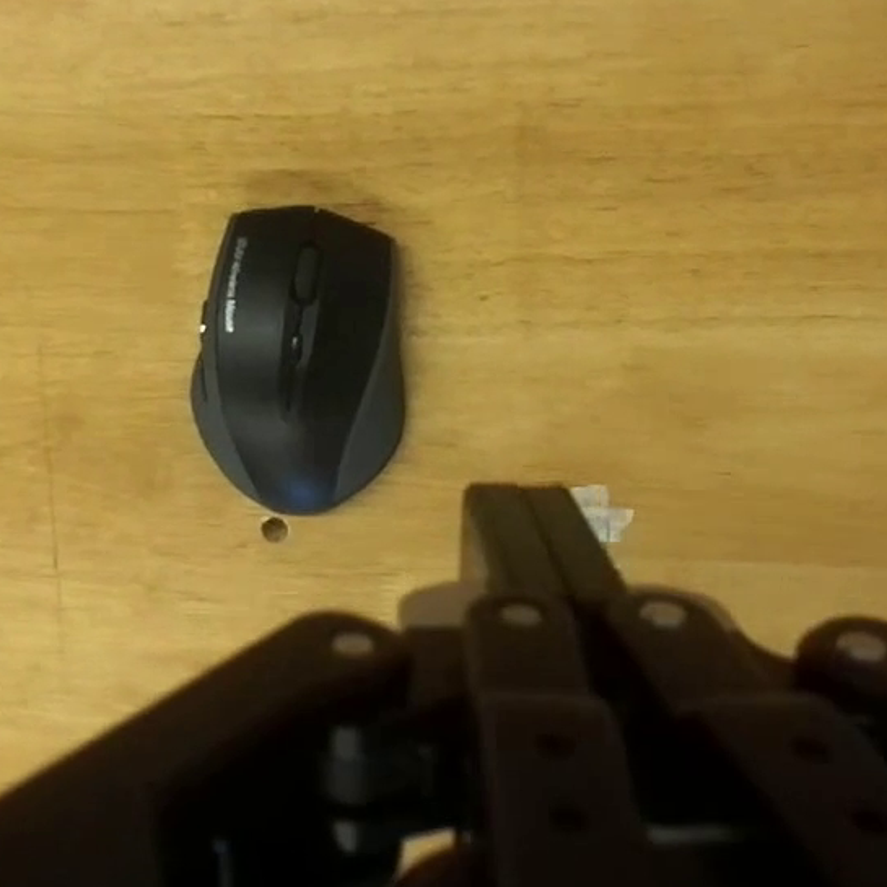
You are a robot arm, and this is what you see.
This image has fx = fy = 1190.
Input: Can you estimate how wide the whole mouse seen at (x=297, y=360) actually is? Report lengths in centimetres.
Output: About 6.7 cm across.
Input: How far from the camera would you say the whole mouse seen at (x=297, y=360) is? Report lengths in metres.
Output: Around 0.370 m.
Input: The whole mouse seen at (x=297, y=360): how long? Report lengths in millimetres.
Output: Maybe 102 mm.
